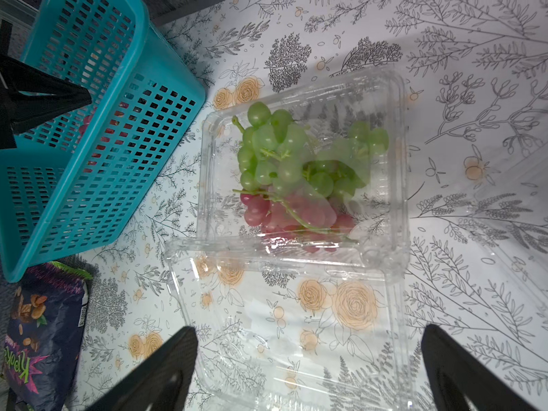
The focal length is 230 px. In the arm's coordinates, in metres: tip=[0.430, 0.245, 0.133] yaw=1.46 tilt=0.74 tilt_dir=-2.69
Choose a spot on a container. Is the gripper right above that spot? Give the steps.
Container: at (345, 110)
Spot straight below the gripper: (367, 288)
Gap right in the picture ≈ -0.014 m
Gap up in the picture ≈ 0.155 m
Picture right, in the arm's axes = (cos(yaw), sin(yaw)) = (cos(1.46), sin(1.46)) = (0.111, 0.994)
Picture up, in the arm's axes = (-sin(yaw), cos(yaw)) = (-0.994, 0.111)
Move = gap right × picture right + gap up × picture up = -0.014 × (0.111, 0.994) + 0.155 × (-0.994, 0.111) = (-0.156, 0.003) m
New position = tip + move = (0.430, 0.245) + (-0.156, 0.003) = (0.274, 0.248) m
Length of the move = √((-0.156)² + 0.003²) = 0.156 m
Lined up (within 0.02 m)? 0.156 ≥ 0.02, so no
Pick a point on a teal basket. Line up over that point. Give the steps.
Teal basket: at (69, 186)
Spot straight below the gripper: (367, 288)
Gap right in the picture ≈ -0.278 m
Gap up in the picture ≈ 0.089 m
Picture right, in the arm's axes = (cos(yaw), sin(yaw)) = (cos(1.46), sin(1.46)) = (0.111, 0.994)
Picture up, in the arm's axes = (-sin(yaw), cos(yaw)) = (-0.994, 0.111)
Move = gap right × picture right + gap up × picture up = -0.278 × (0.111, 0.994) + 0.089 × (-0.994, 0.111) = (-0.119, -0.266) m
New position = tip + move = (0.430, 0.245) + (-0.119, -0.266) = (0.311, -0.021) m
Length of the move = √((-0.119)² + (-0.266)²) = 0.291 m
Lined up before the move (within 0.02 m)? 0.291 ≥ 0.02, so no
